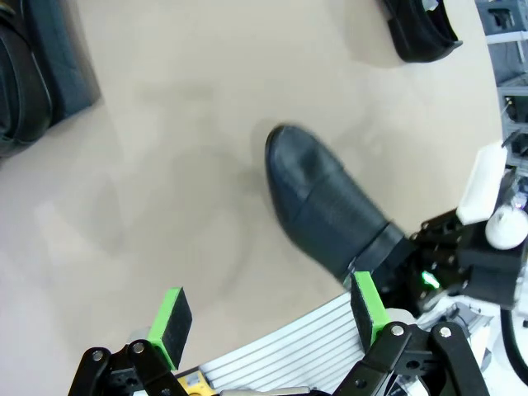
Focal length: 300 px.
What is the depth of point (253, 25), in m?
0.320
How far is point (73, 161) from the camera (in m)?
0.290
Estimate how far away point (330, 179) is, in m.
0.297
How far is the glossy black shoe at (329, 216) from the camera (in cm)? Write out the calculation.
True size ≈ 19.6 cm
Endpoints: (266, 144), (389, 284)
Size in pixels = sqrt((389 - 266)^2 + (284 - 144)^2) = 186 px
Distance = focal length * true size / size in pixels = 300 * 19.6 / 186 = 31.6 cm
